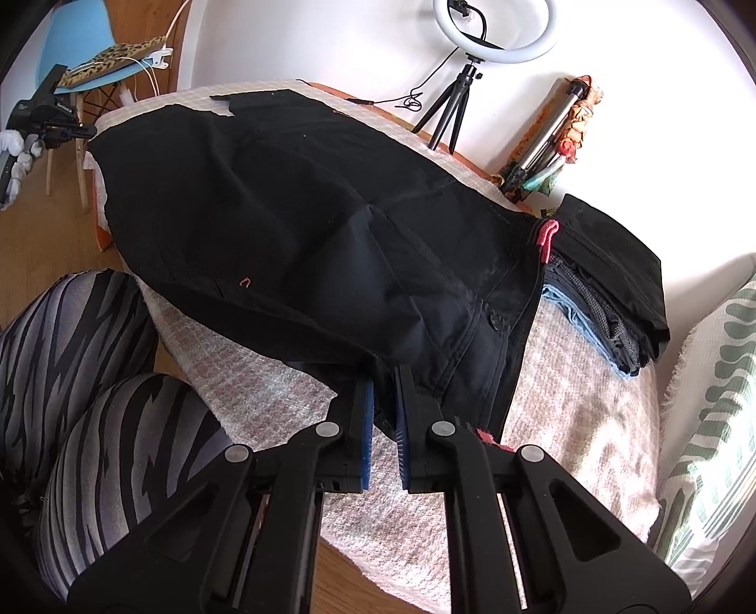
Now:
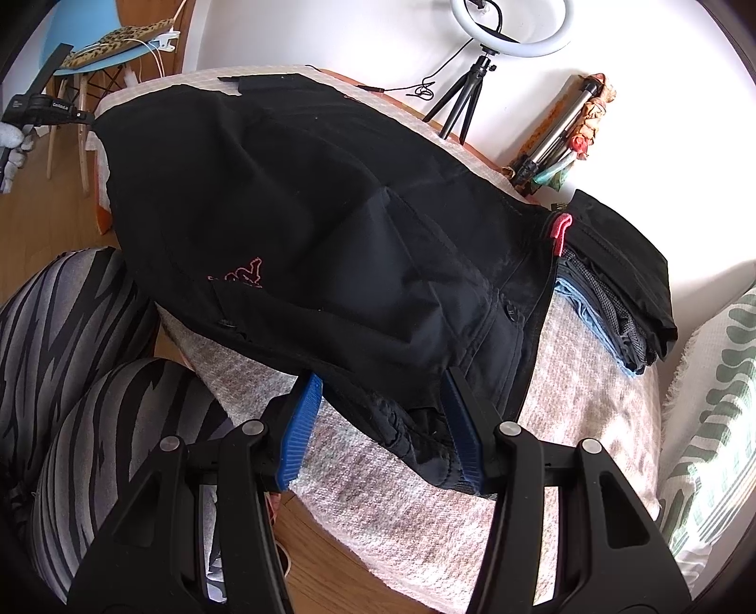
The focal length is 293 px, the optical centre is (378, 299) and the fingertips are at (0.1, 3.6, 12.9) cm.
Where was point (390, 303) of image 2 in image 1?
[372, 318]
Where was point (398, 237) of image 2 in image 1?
[380, 253]
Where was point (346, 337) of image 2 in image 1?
[329, 351]
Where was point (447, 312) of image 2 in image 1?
[429, 325]
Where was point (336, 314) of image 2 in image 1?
[320, 330]
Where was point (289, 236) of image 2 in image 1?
[276, 256]
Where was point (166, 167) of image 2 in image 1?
[160, 191]
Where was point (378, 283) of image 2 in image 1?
[360, 298]
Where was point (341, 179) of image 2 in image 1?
[326, 198]
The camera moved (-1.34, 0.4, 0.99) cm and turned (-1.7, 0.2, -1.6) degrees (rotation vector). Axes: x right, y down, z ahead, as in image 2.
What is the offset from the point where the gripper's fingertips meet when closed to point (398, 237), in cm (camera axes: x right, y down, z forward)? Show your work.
Same point in image 1: (380, 253)
Lens distortion: small
With the camera's turn undone = (380, 253) rotated by (1.7, -0.2, 1.6) degrees = (380, 244)
Disparity in x = 380 − 398 = -18 px
Pixels from centre = 380 − 378 = 2 px
Depth = (focal length × move right − pixels from centre × move ahead) / disparity = (293 × (-1.34) − 2 × 0.99) / (-18) = (-392.62 − 1.98) / (-18) = -394.6 / (-18) = 21.9 cm
Right of the camera = (x − centre x) × depth / focal length = (398 − 378) × 21.9 / 293 = 1.5 cm
Down from the camera = (y − centre y) × depth / focal length = (237 − 299) × 21.9 / 293 = -4.6 cm
Offset = (right, down, depth) − fingertips = (1.5, -4.6, 21.9) − (0.1, 3.6, 12.9) = (1.4, -8.2, 9.0) cm
If I closed now, would that point be between the fingertips? no
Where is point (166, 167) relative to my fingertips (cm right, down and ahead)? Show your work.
Same point in image 1: (160, 191)
Lens distortion: too large to triangulate
Depth by eye ≈ 18.9 cm
Right of the camera ≈ -18.9 cm
Down from the camera ≈ -11.7 cm
Offset = (right, down, depth) − fingertips = (-18.9, -11.7, 18.9) − (0.1, 3.6, 12.9) = (-19.0, -15.3, 6.0) cm
If I closed now, would that point be between the fingertips? no
